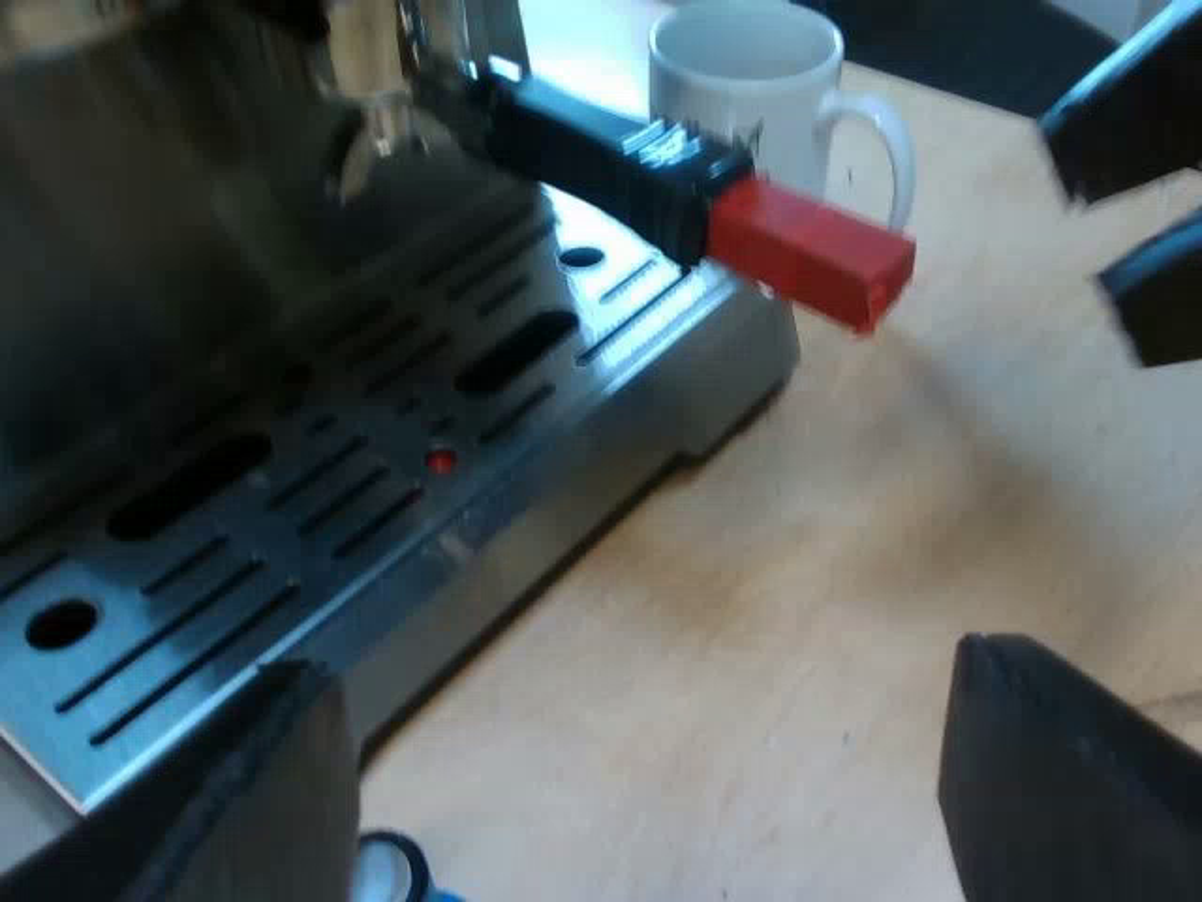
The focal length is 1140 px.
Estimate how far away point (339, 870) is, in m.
0.115
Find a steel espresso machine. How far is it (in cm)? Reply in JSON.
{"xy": [376, 489], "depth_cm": 35.1}
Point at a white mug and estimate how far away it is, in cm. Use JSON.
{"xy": [761, 85], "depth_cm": 45.2}
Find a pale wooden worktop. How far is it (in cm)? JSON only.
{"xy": [902, 564], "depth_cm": 40.1}
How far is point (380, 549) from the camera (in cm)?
33.3
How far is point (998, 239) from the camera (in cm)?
54.4
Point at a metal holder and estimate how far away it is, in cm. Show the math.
Position in the image: (601, 147)
Edges: (628, 228), (683, 125)
Size in the image = √((683 - 628)² + (228 - 125)²) = 117 px
Physical size ≈ 2.9 cm
Depth = focal length × physical size / size in the image = 1140 × 2.9 / 117 = 28.3 cm
